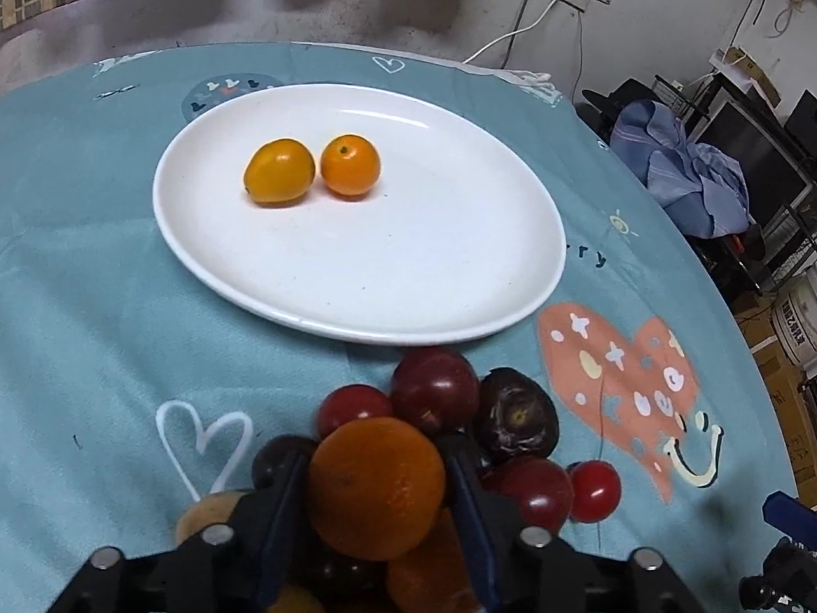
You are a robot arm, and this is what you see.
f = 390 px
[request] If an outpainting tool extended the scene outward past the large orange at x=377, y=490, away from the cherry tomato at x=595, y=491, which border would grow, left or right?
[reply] Left.
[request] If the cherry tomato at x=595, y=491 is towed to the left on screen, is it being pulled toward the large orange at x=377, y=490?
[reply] Yes.
